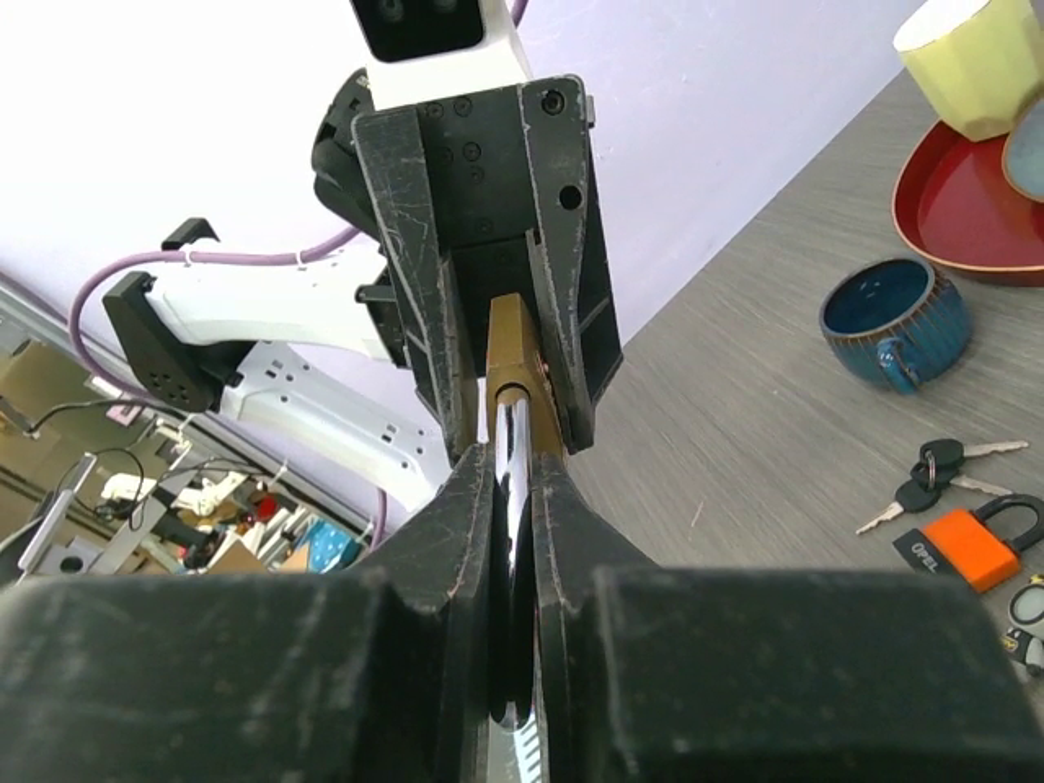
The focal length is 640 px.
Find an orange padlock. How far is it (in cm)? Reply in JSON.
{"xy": [958, 545], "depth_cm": 33.6}
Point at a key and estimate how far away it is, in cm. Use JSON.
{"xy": [915, 498], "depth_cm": 38.7}
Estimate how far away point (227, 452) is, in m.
0.835
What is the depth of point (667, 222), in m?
0.815
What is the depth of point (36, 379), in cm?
166.0
